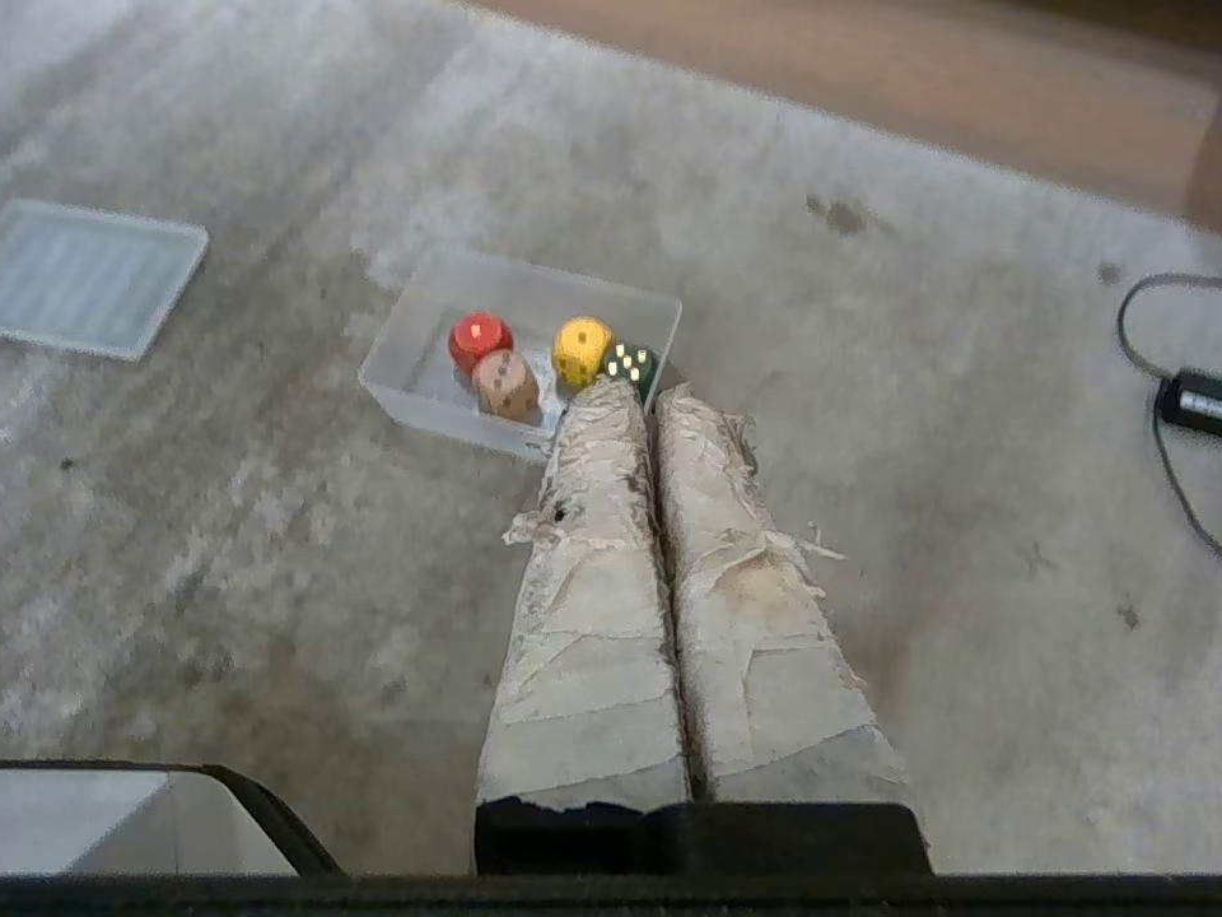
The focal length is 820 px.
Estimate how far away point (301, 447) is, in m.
0.805
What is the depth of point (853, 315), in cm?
84.7
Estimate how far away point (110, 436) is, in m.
0.822
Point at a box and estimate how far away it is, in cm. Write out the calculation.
Location: (415, 349)
Edge pixels: (495, 450), (539, 266)
Size in the image = √((539 − 495)² + (450 − 266)²) = 189 px
Real size ≈ 18.8 cm
Depth = focal length × real size ÷ size in the image = 820 × 18.8 ÷ 189 = 81.6 cm
